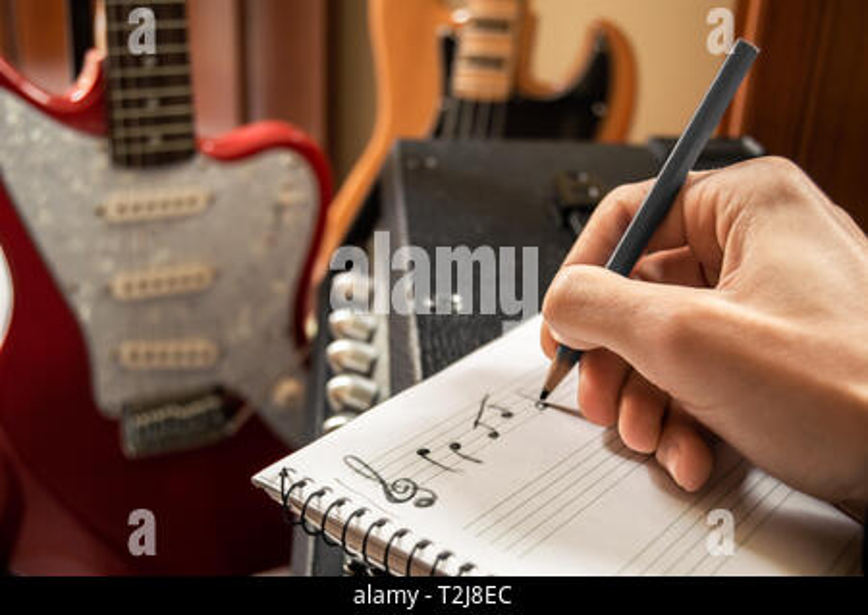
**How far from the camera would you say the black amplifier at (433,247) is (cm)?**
Roughly 71.2 cm.

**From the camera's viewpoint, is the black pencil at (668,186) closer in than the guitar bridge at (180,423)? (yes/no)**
Yes

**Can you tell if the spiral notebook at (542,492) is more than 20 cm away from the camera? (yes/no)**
Yes

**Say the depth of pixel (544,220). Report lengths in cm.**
Pixel (544,220) sits about 76.1 cm away.

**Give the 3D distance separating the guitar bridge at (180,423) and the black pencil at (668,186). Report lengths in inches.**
About 18.1 in apart.

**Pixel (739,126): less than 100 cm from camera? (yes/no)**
Yes

